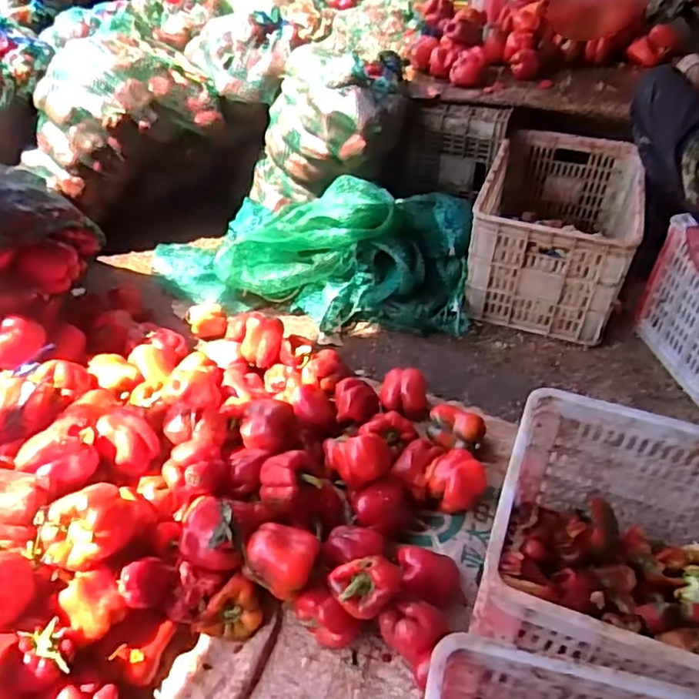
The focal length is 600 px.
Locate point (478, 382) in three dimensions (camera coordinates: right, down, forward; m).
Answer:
(0.285, 0.072, 1.332)

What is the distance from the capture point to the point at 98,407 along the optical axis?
1021 millimetres

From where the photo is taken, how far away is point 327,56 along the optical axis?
1.549m

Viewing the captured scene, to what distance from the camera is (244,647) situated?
88.9 cm

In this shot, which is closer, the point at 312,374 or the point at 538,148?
the point at 312,374

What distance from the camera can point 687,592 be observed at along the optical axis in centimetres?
89.1

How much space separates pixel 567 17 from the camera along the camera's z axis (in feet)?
5.719

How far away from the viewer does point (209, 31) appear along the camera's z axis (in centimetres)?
171.2

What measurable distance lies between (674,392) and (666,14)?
4.361 ft

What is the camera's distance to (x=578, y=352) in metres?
1.388

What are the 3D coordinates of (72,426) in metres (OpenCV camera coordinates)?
(-0.418, 0.116, 0.910)

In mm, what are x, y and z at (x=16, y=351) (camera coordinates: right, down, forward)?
(-623, 4, 1126)

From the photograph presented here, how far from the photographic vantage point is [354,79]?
4.838 feet

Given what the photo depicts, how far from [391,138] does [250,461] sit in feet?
3.180

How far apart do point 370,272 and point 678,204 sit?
69.5cm

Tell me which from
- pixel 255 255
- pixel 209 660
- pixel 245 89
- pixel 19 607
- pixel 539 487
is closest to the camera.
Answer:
pixel 19 607

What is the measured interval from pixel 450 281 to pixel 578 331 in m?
0.317

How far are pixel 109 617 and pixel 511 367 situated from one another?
93.7cm

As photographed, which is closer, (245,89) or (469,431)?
(469,431)

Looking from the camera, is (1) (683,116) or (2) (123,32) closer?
(1) (683,116)

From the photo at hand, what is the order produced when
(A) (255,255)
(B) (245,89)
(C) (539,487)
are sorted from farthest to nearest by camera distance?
(B) (245,89)
(A) (255,255)
(C) (539,487)

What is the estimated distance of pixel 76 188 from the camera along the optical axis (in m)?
1.531

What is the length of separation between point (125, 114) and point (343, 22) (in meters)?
0.836
